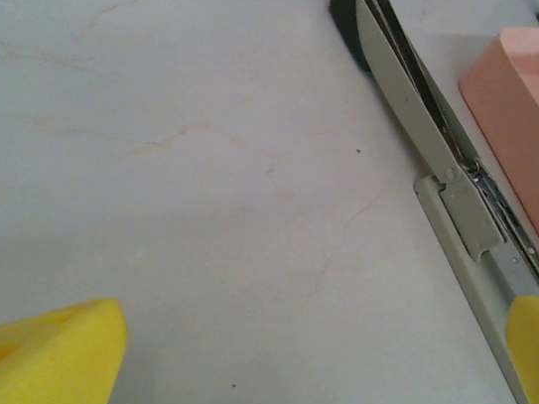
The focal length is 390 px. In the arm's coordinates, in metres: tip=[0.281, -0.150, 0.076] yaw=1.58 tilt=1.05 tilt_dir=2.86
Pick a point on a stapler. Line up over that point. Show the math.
Stapler: at (428, 133)
Going straight down, the gripper lands at: (243, 346)
Error right in the picture ≈ 0.085 m
Error up in the picture ≈ 0.103 m
Picture right, in the arm's axes = (cos(yaw), sin(yaw)) = (cos(1.58), sin(1.58)) = (-0.009, 1.000)
Picture up, in the arm's axes = (-sin(yaw), cos(yaw)) = (-1.000, -0.009)
Move = error right × picture right + error up × picture up = 0.085 × (-0.009, 1.000) + 0.103 × (-1.000, -0.009) = (-0.104, 0.084) m
Goal = tip + move = (0.281, -0.150) + (-0.104, 0.084) = (0.177, -0.066) m
Distance to move = √((-0.104)² + 0.084²) = 0.134 m
Lined up already (within 0.02 m)? 0.134 ≥ 0.02, so no
